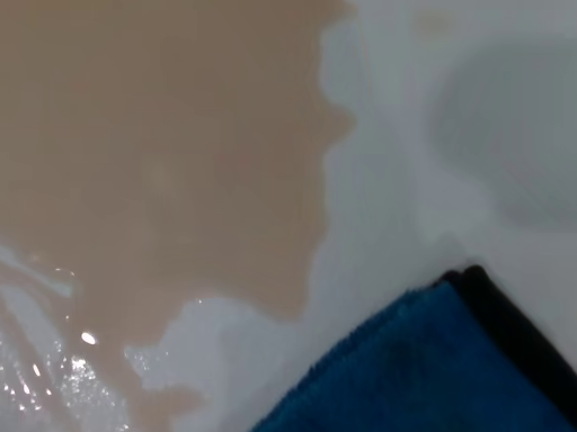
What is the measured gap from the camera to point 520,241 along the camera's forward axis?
7.03 inches

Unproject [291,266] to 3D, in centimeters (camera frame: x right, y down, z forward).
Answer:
(0.1, 1.3, 18.2)

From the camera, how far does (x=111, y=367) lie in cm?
18.3

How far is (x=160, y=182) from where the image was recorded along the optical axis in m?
0.182

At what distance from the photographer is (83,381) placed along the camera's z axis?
0.600 feet

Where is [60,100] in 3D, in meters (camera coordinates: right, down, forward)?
(-0.060, -0.031, 0.182)

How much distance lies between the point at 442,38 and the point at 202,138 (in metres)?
0.068

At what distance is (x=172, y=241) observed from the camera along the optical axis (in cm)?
18.2

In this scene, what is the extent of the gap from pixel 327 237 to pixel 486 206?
0.139 ft

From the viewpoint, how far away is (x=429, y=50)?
179 mm

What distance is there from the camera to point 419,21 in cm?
17.9

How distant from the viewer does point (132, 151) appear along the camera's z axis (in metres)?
0.182

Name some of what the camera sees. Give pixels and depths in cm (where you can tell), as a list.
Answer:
- stains (130, 107): 18.2 cm
- rag (422, 399)

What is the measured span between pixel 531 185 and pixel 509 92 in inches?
0.97
